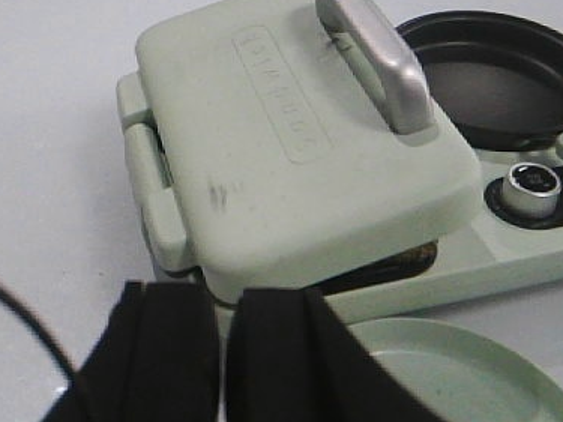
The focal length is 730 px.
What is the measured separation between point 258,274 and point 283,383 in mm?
297

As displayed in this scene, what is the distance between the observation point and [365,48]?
16.61 inches

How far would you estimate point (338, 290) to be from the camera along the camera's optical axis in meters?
0.42

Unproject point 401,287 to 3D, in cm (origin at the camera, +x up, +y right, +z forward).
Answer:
(-4.4, 6.9, 43.3)

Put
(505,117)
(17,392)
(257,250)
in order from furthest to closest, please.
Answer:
(505,117) → (17,392) → (257,250)

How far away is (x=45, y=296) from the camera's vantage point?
1.591 feet

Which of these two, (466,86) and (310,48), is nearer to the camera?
(310,48)

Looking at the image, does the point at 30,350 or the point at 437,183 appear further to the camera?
the point at 30,350

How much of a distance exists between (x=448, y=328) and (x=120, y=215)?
0.800 ft

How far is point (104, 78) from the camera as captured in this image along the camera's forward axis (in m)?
0.67

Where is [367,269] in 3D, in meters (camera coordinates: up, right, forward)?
(-0.034, 0.049, 0.433)

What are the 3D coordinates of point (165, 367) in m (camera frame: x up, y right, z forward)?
(-0.019, -0.014, 0.091)

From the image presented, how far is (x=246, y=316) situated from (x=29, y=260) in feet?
1.43

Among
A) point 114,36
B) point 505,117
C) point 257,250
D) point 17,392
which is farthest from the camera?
point 114,36

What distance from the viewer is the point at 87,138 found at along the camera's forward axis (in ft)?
1.98

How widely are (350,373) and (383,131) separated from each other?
0.34m

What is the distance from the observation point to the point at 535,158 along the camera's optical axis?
0.51m

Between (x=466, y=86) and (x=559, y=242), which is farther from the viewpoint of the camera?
(x=466, y=86)

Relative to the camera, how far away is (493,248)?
453 mm

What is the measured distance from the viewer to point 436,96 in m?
0.57

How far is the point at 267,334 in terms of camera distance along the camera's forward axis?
0.10 m

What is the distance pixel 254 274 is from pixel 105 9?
1.549 feet

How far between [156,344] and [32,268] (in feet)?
1.43
